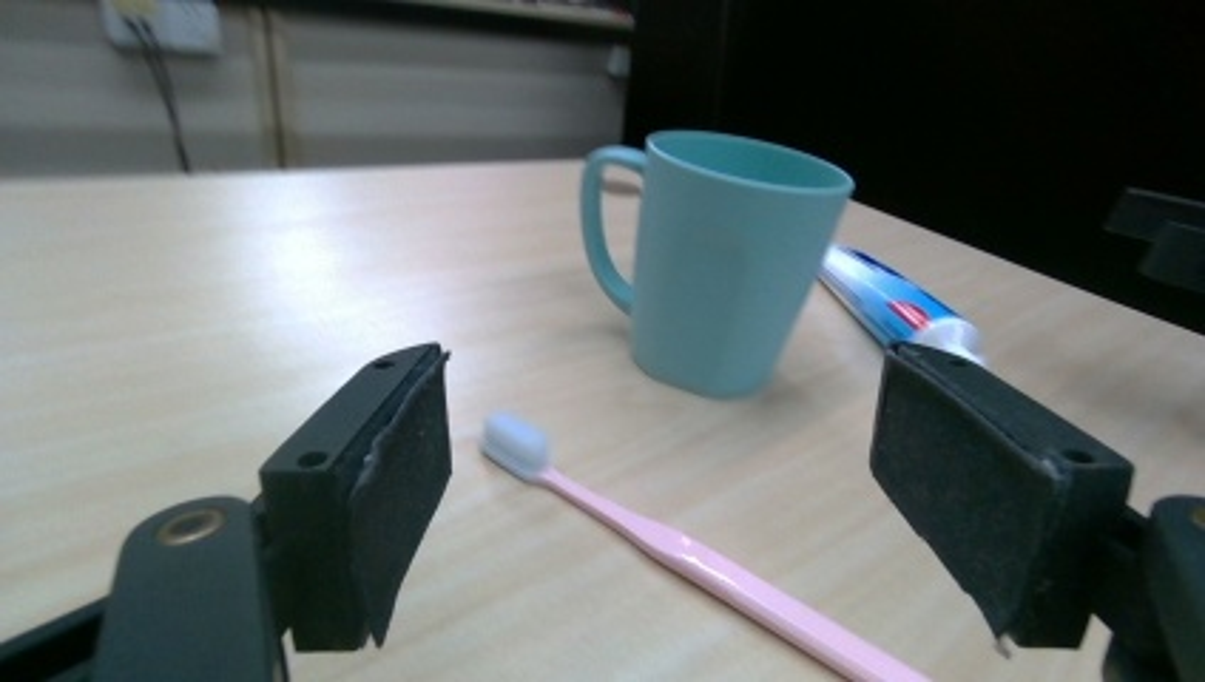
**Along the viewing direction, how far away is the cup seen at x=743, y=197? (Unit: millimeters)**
227 mm

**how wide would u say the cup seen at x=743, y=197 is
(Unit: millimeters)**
112 mm

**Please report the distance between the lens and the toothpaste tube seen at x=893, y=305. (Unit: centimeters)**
34.1 cm

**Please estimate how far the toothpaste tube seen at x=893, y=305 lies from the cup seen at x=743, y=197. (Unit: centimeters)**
16.2 cm

